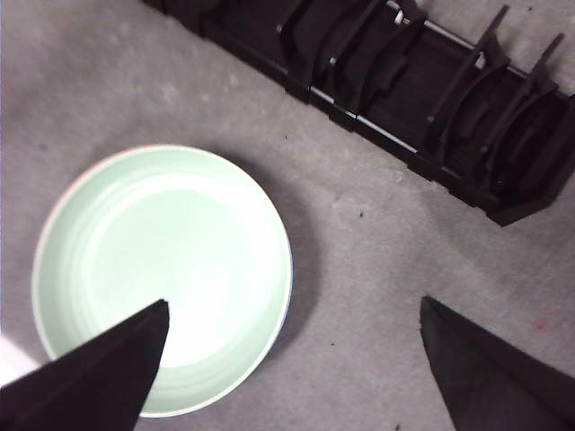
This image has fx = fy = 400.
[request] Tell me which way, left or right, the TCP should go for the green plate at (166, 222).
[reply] left
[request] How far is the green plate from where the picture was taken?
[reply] about 34.7 centimeters
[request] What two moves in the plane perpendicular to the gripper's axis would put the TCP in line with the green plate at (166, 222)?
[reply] left 11.0 centimeters, then down 6.0 centimeters
